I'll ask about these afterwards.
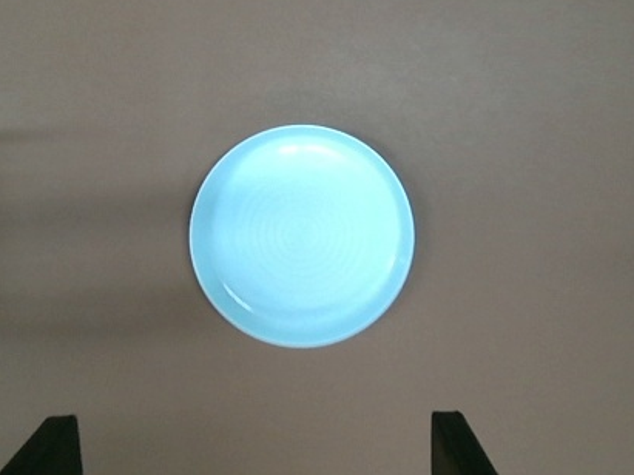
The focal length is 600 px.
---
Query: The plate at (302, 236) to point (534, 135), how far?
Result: 20.9 cm
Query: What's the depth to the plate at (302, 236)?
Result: 49.7 cm
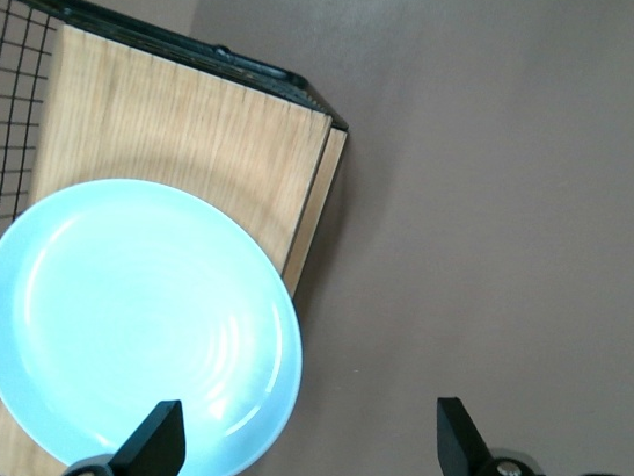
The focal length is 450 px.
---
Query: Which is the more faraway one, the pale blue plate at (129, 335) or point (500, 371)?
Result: Point (500, 371)
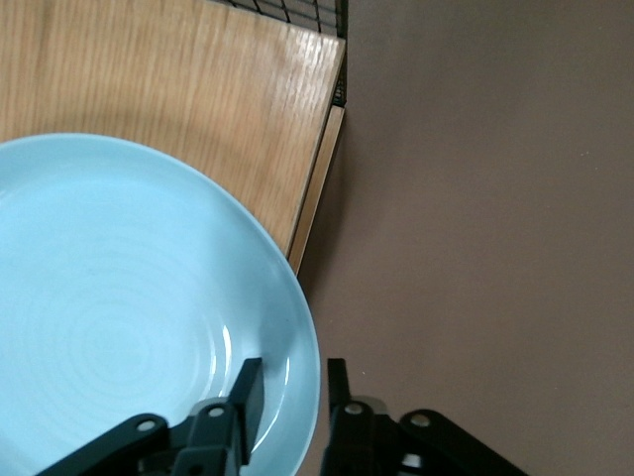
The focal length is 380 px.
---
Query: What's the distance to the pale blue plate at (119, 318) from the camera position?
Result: 16.8 cm
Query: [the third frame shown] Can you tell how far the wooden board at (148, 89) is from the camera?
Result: 15.3 cm
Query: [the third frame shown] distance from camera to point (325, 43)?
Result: 14.7 cm
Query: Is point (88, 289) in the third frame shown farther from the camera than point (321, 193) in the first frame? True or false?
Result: False
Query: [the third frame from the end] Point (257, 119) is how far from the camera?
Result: 48.5 cm
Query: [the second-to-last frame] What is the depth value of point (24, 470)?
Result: 30.2 cm
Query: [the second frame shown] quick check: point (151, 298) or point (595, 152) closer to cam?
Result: Point (151, 298)
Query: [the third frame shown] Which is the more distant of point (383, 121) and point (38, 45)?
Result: Point (383, 121)
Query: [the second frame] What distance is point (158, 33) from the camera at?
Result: 15.1 cm
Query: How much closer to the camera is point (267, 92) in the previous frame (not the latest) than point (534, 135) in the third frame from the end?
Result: 25.7 cm
